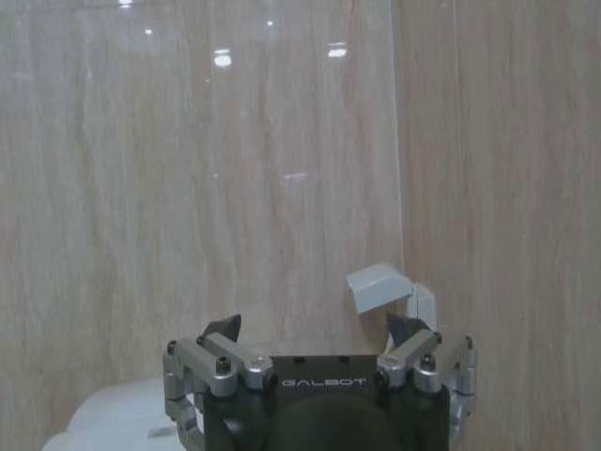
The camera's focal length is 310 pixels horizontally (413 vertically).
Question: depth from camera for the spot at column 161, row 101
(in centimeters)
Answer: Maybe 67.2 cm.

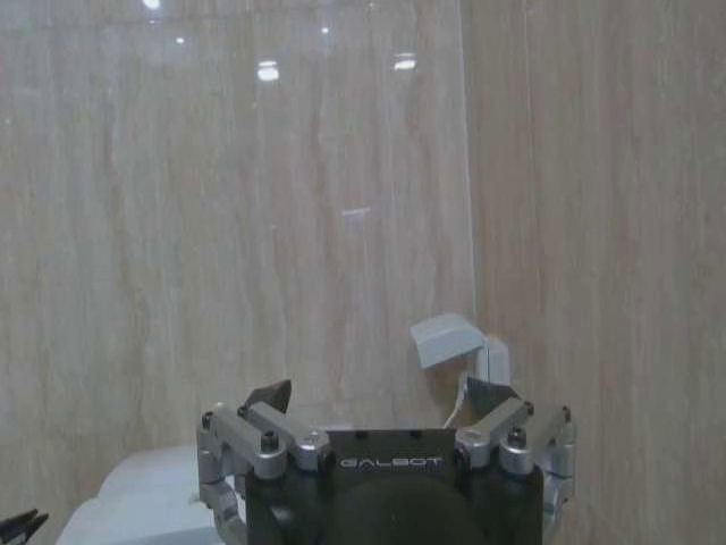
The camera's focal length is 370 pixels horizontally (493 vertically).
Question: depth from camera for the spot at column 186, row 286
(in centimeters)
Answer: Maybe 72.6 cm.

